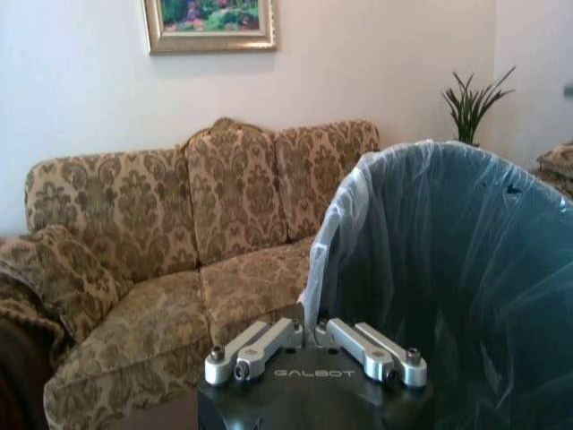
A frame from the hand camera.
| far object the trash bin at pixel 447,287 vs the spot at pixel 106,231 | The spot at pixel 106,231 |
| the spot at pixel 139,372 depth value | 3.2ft |
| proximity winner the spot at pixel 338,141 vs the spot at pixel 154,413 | The spot at pixel 154,413 |
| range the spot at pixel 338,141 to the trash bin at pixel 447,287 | 5.4ft |
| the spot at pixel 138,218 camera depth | 4.9ft |
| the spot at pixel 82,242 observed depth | 4.6ft |
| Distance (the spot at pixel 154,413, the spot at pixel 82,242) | 3.3ft |
